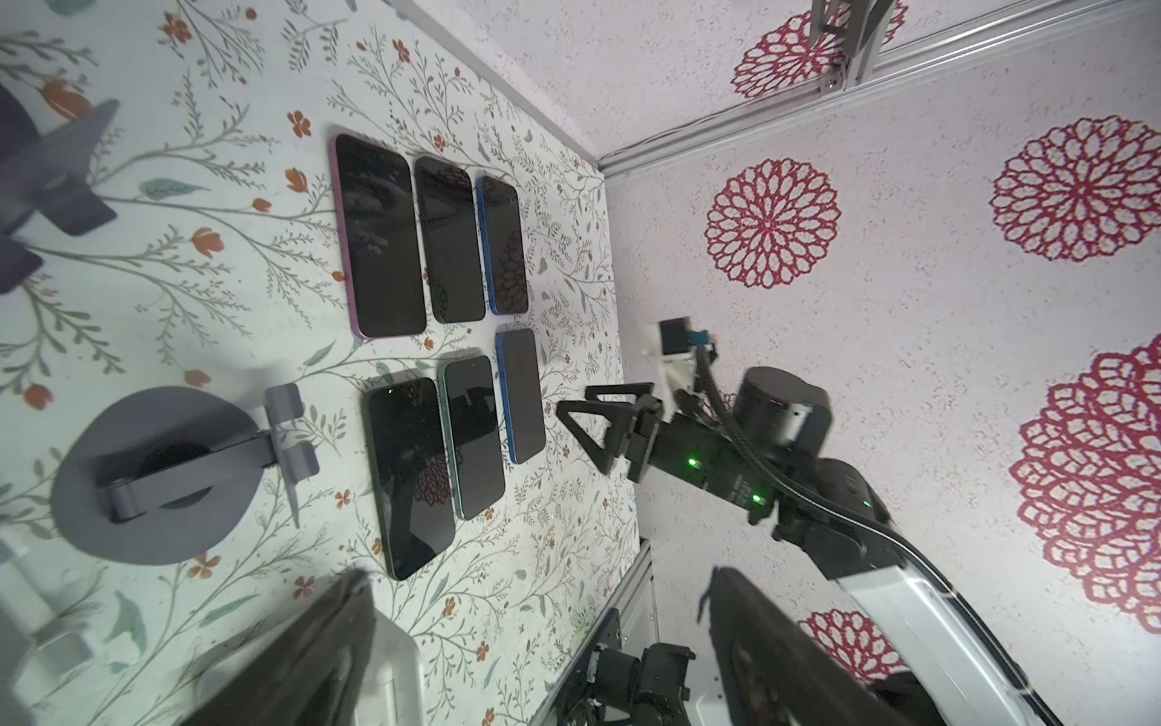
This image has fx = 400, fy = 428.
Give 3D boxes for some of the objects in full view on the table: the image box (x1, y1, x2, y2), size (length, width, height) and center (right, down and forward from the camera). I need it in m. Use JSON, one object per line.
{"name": "gray phone stand", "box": [51, 384, 319, 565], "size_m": [0.101, 0.084, 0.027], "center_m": [-0.200, 0.052, 0.201]}

